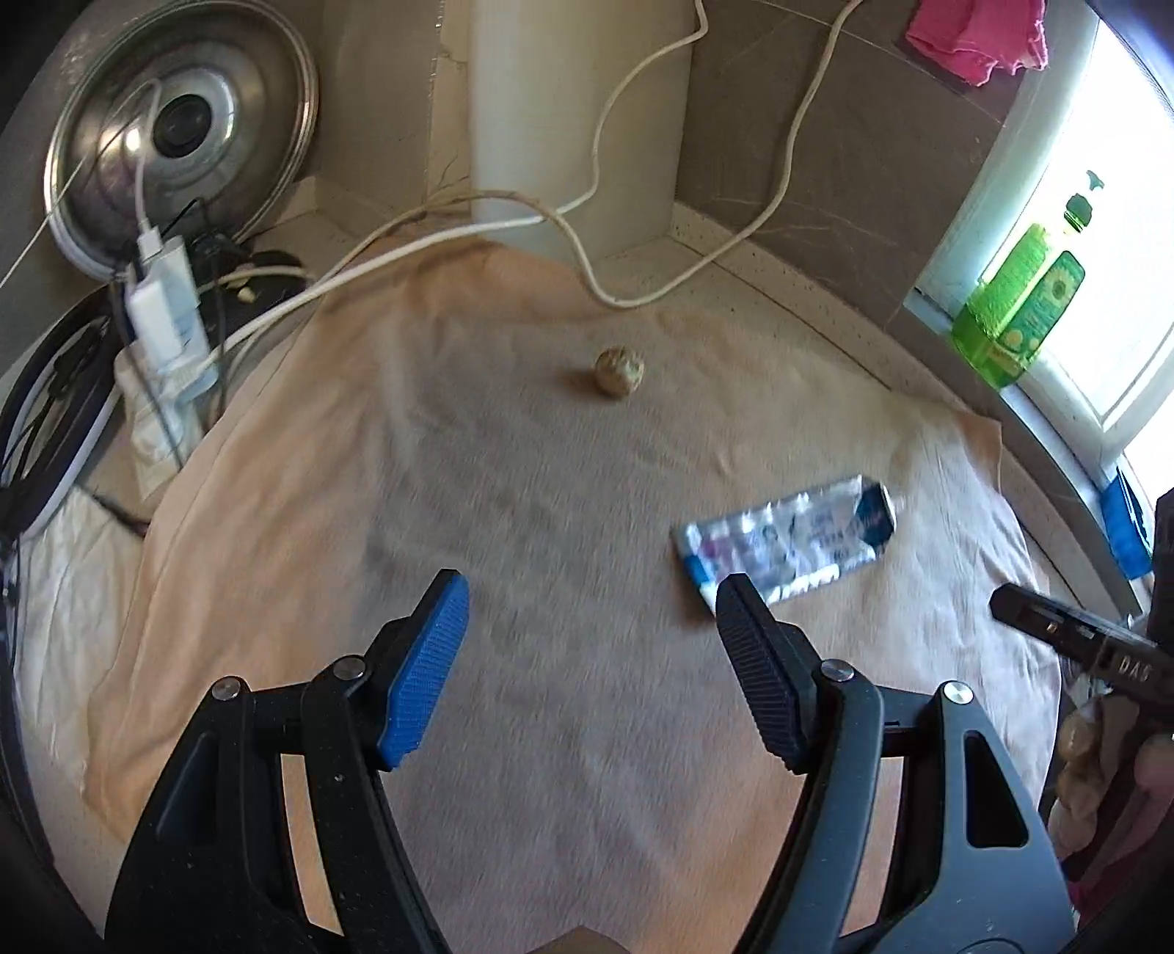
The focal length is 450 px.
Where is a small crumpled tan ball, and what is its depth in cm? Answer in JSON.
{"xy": [621, 370], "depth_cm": 27.3}
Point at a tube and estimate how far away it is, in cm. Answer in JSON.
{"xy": [789, 547], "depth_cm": 24.6}
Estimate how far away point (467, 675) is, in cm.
17.4
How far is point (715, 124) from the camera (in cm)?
37.0
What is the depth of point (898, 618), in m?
0.22
